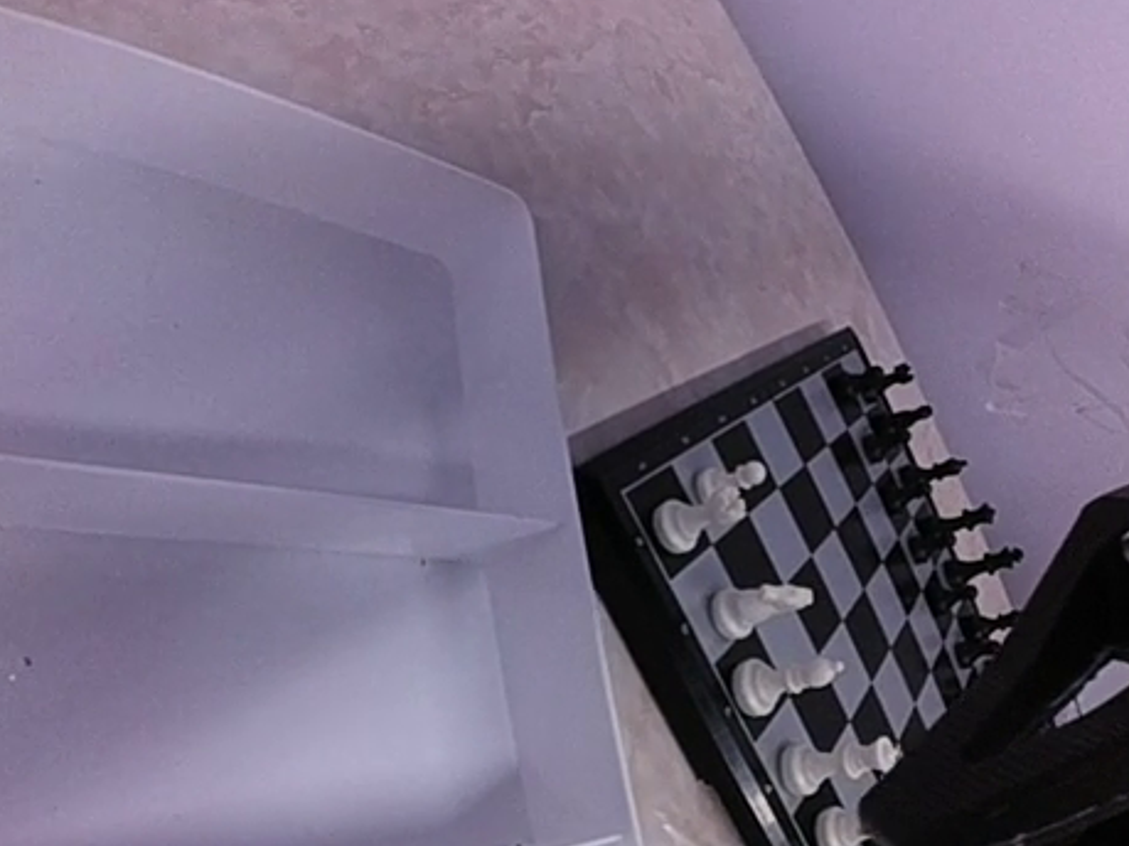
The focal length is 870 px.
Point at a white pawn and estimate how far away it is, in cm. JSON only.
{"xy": [741, 611], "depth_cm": 28.9}
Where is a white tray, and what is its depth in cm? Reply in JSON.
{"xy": [249, 655], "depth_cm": 17.5}
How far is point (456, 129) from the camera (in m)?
0.285
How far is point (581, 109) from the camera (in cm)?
35.7
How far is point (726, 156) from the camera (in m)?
0.469
